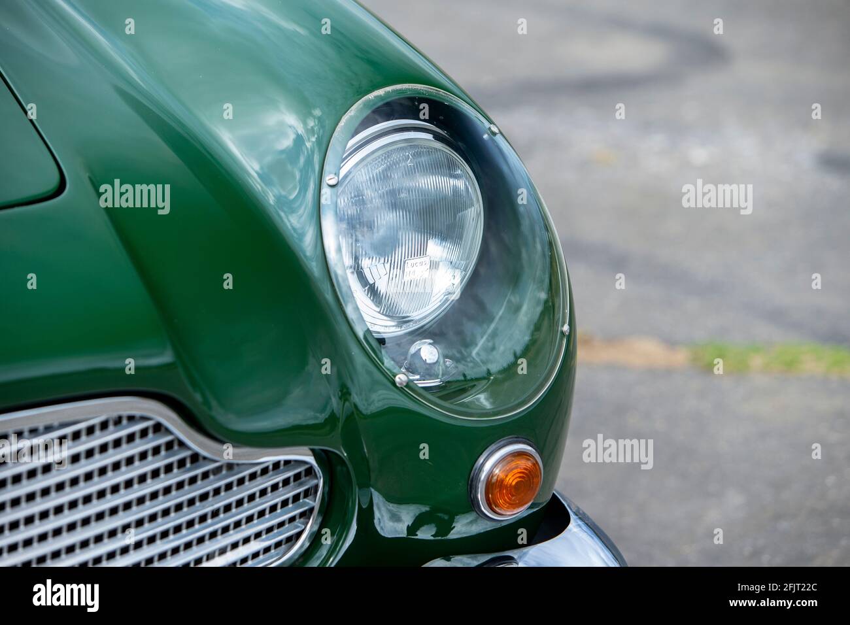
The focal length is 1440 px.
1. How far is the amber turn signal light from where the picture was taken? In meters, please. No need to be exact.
Close to 1.2 m.
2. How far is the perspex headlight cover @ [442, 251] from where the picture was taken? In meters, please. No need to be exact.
Close to 1.2 m.
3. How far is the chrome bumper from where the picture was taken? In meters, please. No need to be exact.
Close to 1.2 m.
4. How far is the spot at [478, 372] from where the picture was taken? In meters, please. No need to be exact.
Close to 1.2 m.
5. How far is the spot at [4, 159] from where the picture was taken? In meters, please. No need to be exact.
Close to 1.1 m.
